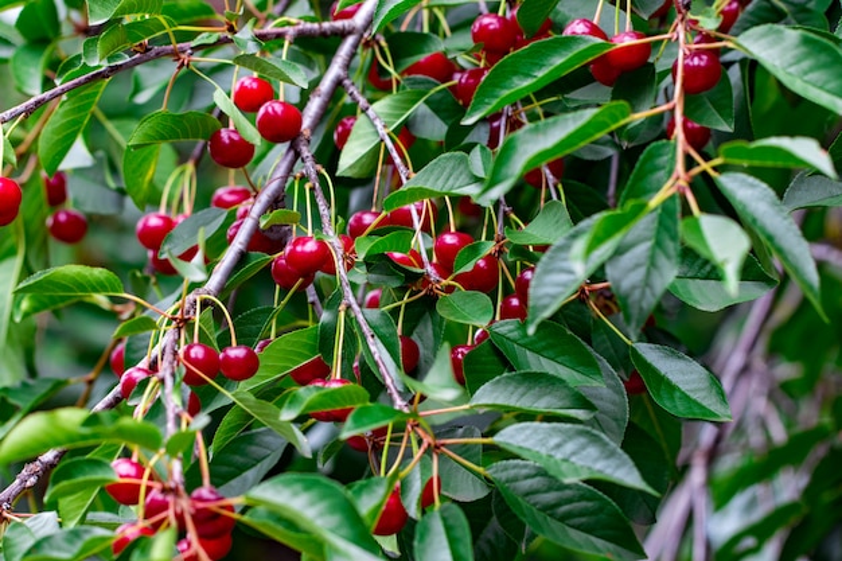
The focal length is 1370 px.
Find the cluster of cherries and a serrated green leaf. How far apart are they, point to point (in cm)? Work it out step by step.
Cluster of cherries: pixel (265, 123), depth ≈ 63.4 cm
Serrated green leaf: pixel (679, 384), depth ≈ 57.6 cm
Gap in the image plane ≈ 21.5 cm
Depth gap = 63.4 − 57.6 = 5.8 cm
Total distance = √(gap in the image plane² + depth gap²) = √(21.5² + 5.8²) = 22.3 cm
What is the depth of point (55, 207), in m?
0.90
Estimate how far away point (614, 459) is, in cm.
49.0
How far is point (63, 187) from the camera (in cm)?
88.5
